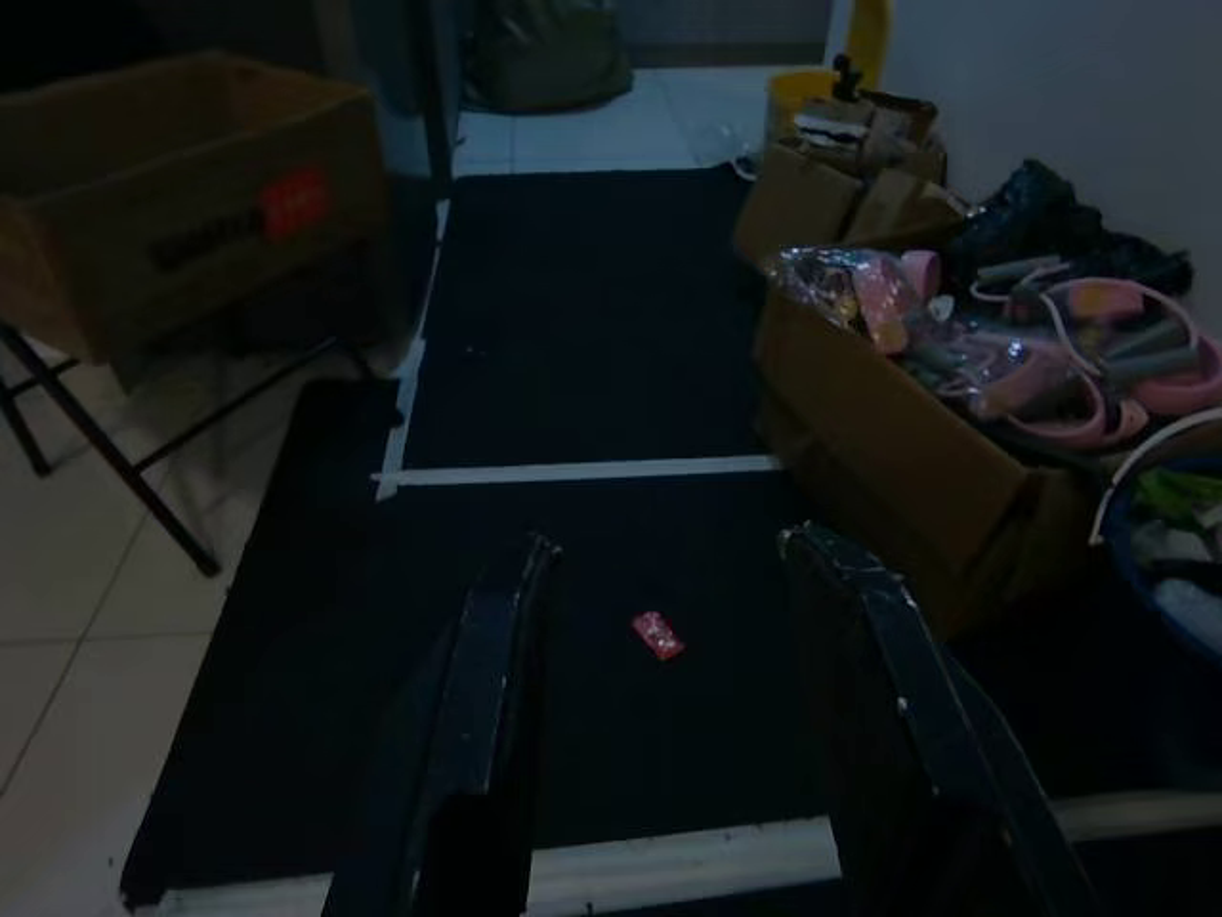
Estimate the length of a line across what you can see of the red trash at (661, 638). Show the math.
Physical size ≈ 6.4 cm
Edge pixels: (643, 616), (673, 653)
Apparent size = sqrt((673 - 643)^2 + (653 - 616)^2) = 48 px
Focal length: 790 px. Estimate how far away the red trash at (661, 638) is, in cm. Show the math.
Depth = focal length * physical size / apparent size = 790 * 6.4 / 48 = 105.3 cm
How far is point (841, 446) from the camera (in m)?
1.07
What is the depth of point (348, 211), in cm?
103.3
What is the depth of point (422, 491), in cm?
123.4
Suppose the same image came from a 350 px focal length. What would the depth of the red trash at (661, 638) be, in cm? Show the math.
Depth = focal length * physical size / apparent size = 350 * 6.4 / 48 = 46.7 cm
